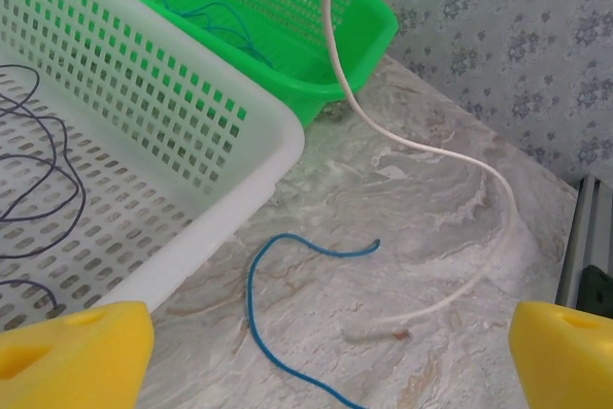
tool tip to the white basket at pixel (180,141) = 235 millimetres
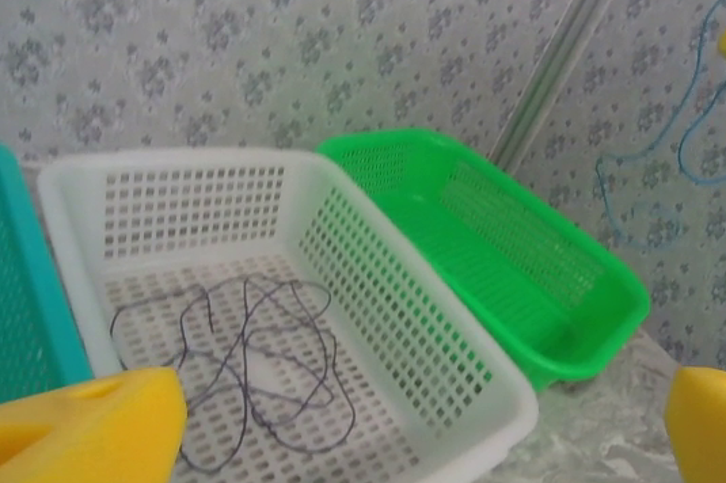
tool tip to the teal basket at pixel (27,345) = 318 millimetres
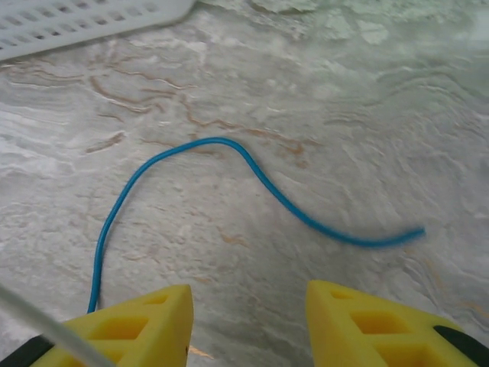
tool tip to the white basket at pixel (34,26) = 180 millimetres
